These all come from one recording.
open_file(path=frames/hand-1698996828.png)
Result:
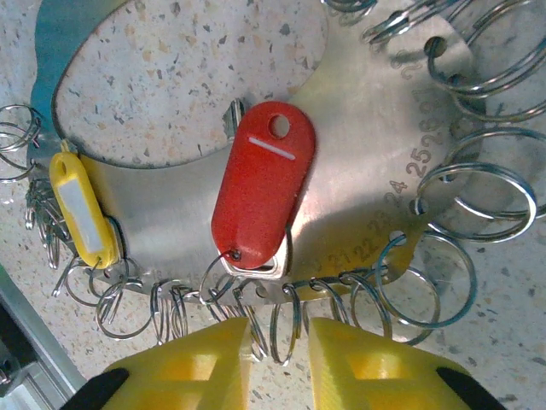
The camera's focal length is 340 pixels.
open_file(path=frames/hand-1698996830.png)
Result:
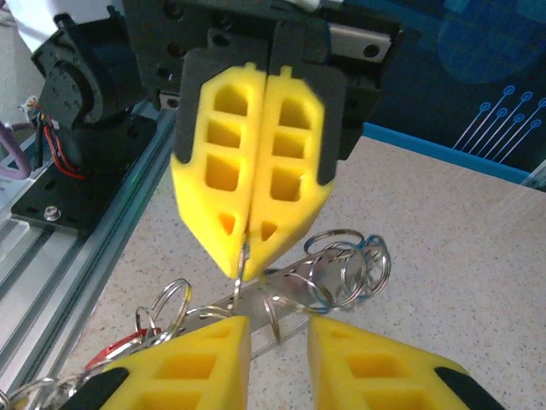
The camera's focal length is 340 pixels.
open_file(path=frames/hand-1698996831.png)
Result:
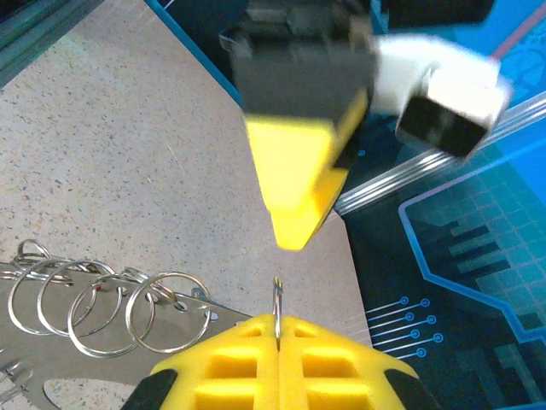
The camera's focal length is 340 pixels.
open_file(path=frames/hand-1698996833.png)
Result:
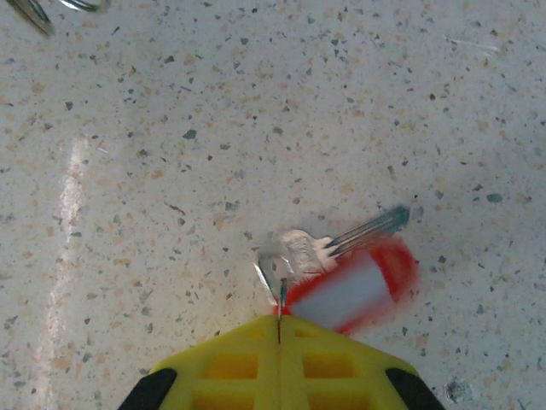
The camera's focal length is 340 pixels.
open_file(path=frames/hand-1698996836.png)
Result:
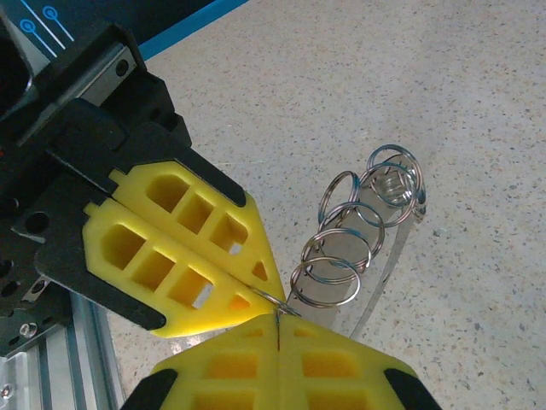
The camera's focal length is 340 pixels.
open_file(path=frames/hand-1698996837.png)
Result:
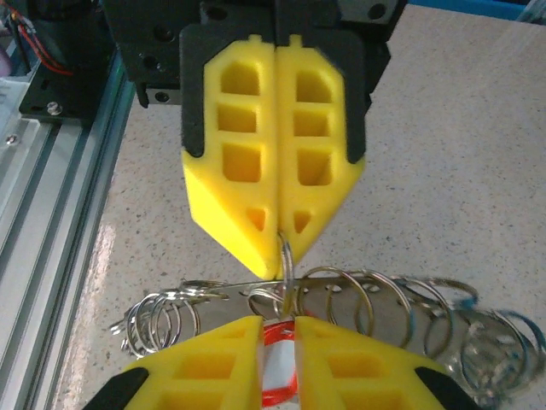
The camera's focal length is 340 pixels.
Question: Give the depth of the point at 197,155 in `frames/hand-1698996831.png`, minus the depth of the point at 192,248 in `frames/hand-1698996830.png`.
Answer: 12.6 centimeters

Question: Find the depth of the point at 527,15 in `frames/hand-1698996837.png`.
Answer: 66.5 centimeters

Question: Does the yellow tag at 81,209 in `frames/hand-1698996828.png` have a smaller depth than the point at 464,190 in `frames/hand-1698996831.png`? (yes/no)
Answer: yes

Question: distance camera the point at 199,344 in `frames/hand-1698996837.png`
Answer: 7.3 centimeters

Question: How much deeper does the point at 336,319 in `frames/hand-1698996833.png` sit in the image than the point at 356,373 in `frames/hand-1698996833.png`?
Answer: 3.9 centimeters

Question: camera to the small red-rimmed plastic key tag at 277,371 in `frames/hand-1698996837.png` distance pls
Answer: 26.2 centimeters

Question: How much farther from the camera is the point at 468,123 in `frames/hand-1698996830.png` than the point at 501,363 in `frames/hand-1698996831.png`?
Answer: 9.2 centimeters

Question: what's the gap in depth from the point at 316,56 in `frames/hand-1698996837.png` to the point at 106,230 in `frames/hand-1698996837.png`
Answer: 20.5 centimeters

